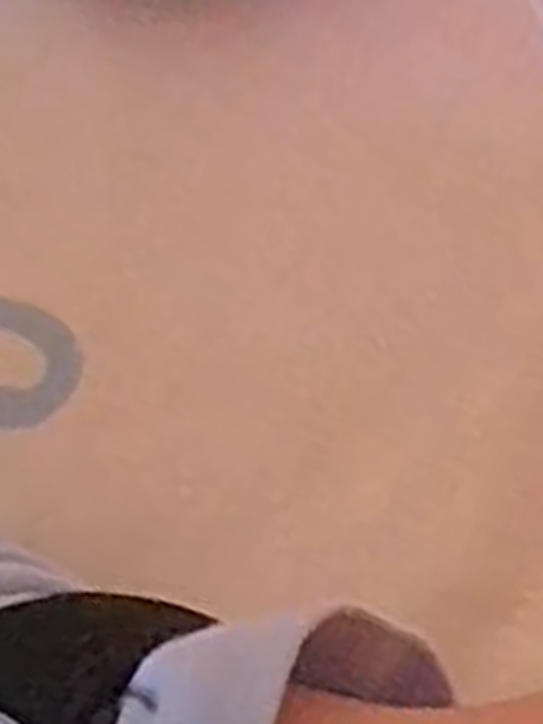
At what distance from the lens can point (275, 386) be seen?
9.50 inches

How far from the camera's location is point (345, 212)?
0.259 m

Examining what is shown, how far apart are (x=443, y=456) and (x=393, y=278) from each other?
3.6 cm

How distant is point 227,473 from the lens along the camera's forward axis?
23.2 cm

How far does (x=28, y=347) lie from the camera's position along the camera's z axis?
0.248 meters

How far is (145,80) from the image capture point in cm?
27.7

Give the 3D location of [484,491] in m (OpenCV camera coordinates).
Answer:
(0.034, 0.021, 0.227)

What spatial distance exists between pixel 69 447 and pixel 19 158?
6.2 cm

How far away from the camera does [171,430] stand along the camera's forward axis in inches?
9.31

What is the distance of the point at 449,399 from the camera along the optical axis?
23.9 centimetres

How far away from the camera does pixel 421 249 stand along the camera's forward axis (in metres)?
0.254

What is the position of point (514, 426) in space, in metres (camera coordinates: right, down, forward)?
(0.040, 0.011, 0.234)

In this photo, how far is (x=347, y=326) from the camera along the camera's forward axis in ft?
0.813

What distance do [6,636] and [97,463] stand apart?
71 mm

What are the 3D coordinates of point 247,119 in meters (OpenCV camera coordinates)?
(-0.004, -0.045, 0.271)
